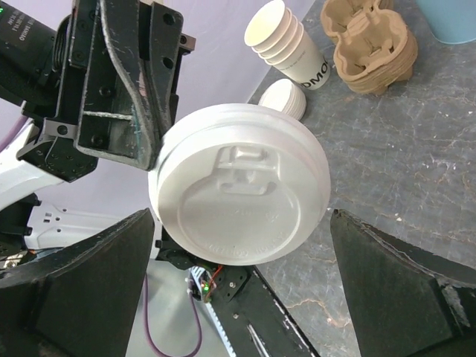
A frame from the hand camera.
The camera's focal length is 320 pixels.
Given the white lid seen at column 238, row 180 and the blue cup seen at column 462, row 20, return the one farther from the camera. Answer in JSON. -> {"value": "blue cup"}
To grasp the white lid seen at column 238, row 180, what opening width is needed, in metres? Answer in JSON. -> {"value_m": 0.081}
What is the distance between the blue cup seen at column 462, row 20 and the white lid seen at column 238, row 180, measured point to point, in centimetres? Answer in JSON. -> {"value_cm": 44.7}
